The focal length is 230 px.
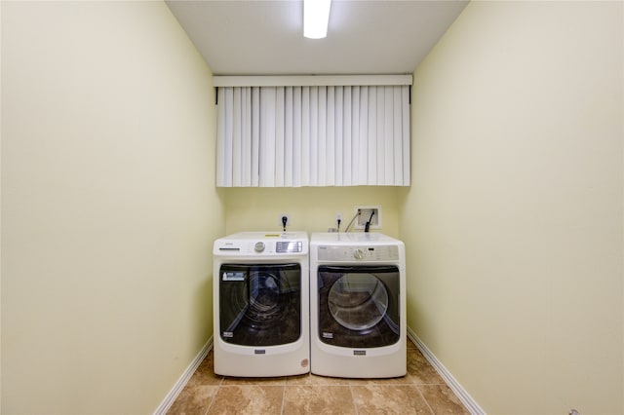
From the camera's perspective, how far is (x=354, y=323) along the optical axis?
5.21 ft

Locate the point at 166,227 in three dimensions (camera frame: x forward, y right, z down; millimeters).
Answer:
(1325, -849, 116)

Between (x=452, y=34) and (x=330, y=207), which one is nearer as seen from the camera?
(x=452, y=34)

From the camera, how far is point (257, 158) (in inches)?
82.7

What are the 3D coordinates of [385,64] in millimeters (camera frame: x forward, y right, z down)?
(1917, 620, -1204)

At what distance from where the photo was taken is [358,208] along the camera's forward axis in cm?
235

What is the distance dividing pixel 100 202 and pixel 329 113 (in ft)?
5.82

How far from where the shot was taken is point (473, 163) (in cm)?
129

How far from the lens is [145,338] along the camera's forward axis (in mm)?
1152

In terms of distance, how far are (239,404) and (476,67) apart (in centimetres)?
238

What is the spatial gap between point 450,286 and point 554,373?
623mm

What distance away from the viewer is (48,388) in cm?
74

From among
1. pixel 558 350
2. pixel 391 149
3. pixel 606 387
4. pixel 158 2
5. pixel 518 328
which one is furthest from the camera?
pixel 391 149

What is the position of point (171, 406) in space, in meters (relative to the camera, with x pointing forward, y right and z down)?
(1.34, -0.83, 1.18)

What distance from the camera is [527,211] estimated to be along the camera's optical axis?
96 centimetres

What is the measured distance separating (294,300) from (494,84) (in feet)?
5.57

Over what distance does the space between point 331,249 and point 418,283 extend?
35.6 inches

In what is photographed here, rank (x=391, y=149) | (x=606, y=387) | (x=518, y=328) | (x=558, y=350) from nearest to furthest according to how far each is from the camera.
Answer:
(x=606, y=387)
(x=558, y=350)
(x=518, y=328)
(x=391, y=149)

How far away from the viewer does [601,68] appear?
732mm

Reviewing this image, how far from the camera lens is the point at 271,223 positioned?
235 centimetres

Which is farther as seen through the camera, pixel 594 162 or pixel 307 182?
pixel 307 182

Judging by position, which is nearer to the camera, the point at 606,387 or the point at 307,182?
the point at 606,387

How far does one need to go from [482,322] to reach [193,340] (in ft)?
6.04
